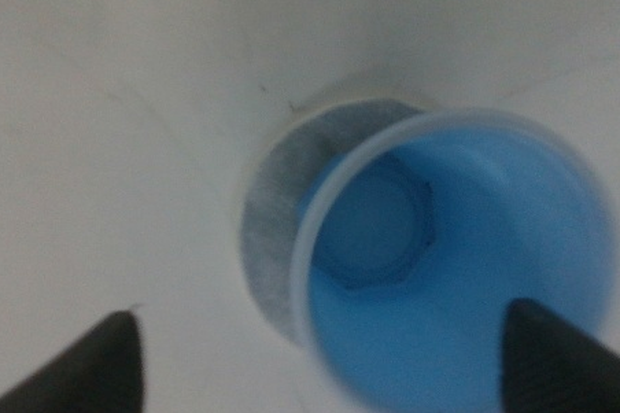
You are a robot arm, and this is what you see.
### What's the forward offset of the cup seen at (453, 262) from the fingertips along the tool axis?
About 8.0cm along the axis.

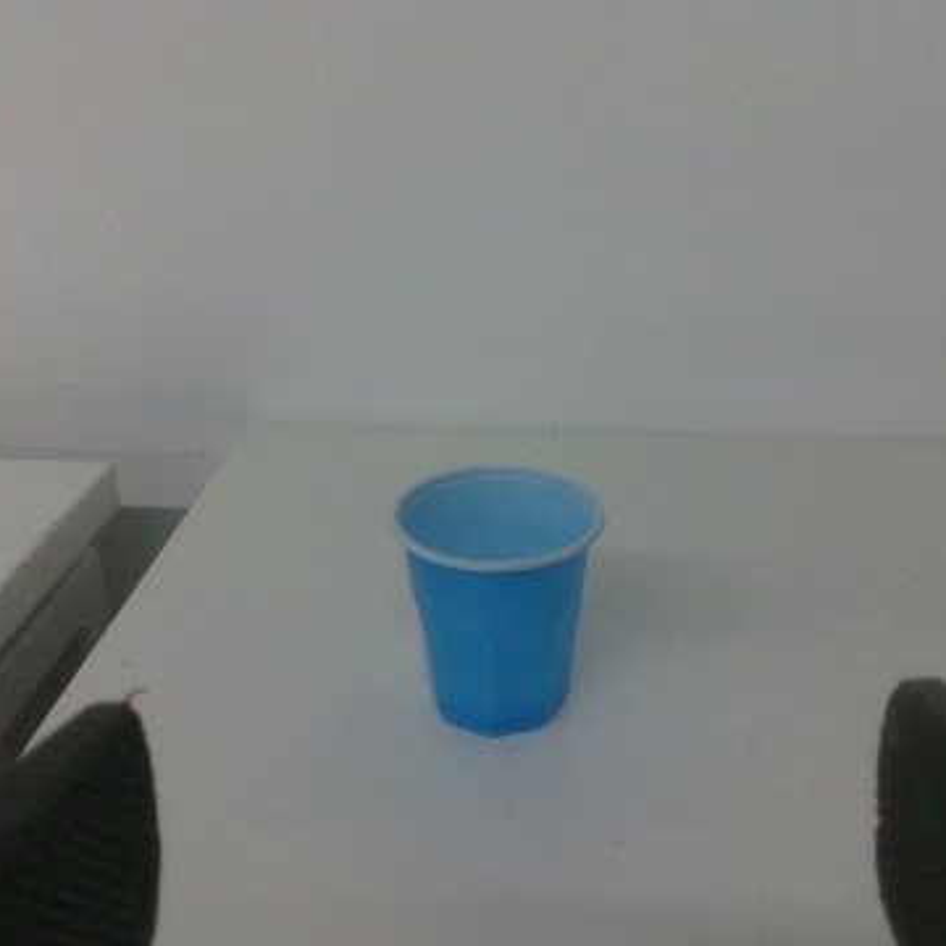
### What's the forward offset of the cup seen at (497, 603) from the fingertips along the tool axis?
About 23.1cm along the axis.

